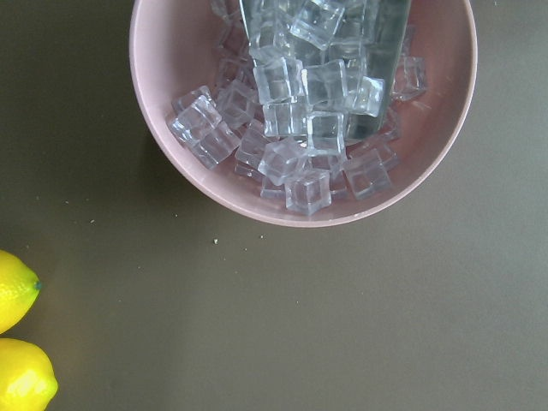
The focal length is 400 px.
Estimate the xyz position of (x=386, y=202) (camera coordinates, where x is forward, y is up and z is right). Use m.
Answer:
(0.233, 0.001, 0.066)

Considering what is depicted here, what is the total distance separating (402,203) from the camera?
331mm

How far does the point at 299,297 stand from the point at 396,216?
0.348 feet

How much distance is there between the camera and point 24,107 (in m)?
0.31

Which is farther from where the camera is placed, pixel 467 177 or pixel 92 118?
pixel 467 177

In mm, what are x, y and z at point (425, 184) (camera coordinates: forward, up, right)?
(332, 17, 126)

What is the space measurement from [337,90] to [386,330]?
0.21 m

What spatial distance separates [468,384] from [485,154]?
19.8 cm

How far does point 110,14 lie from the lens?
311mm

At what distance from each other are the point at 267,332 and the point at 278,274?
0.162 feet

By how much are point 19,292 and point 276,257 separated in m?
0.19

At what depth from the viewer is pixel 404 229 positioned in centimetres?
33.2

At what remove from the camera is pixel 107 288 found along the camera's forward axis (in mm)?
319

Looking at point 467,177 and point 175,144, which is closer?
point 175,144

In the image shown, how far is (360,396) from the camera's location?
1.101 ft

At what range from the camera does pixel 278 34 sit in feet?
0.77

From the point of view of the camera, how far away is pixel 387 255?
33.2 cm

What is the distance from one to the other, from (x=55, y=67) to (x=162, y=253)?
16.9 centimetres

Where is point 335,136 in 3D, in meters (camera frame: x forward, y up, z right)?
(0.240, 0.041, 0.036)

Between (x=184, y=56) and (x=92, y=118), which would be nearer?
(x=184, y=56)

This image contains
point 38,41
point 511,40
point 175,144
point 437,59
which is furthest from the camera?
point 511,40

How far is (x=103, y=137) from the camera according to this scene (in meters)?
0.32

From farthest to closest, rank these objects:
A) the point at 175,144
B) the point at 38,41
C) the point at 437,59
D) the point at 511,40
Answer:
1. the point at 511,40
2. the point at 38,41
3. the point at 437,59
4. the point at 175,144
